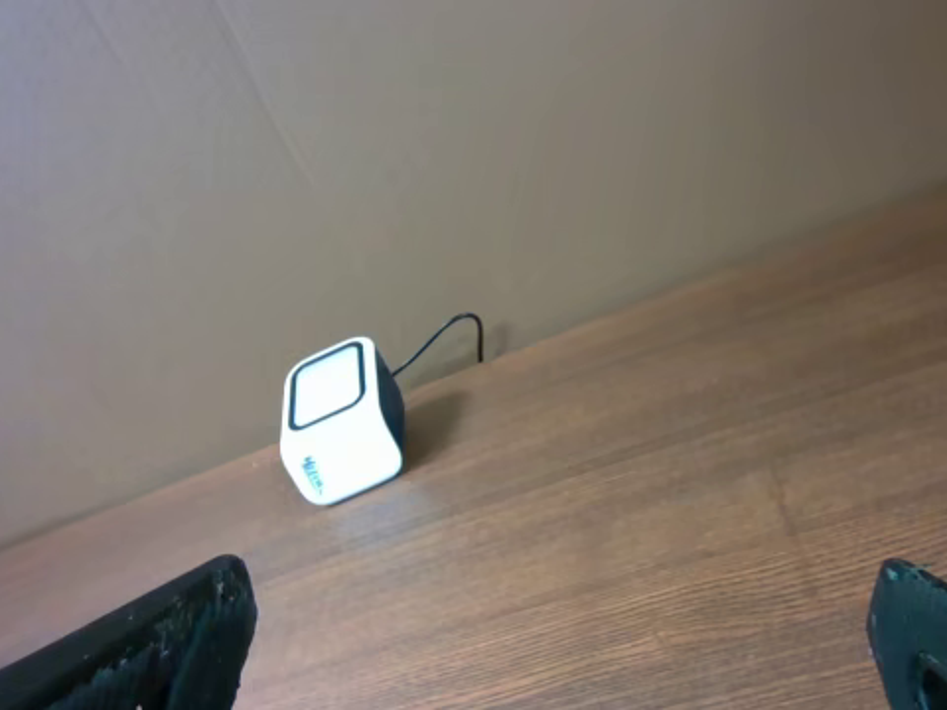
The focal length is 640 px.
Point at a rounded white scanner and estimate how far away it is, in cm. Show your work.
Pixel: (342, 430)
Endpoints: (281, 447), (399, 396)
Size in the image = √((399 - 281)² + (447 - 396)²) = 129 px
Physical size ≈ 10.0 cm
Distance = focal length × physical size / size in the image = 640 × 10.0 / 129 = 49.6 cm
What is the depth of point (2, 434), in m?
0.695
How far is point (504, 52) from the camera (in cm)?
54.2
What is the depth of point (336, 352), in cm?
57.1
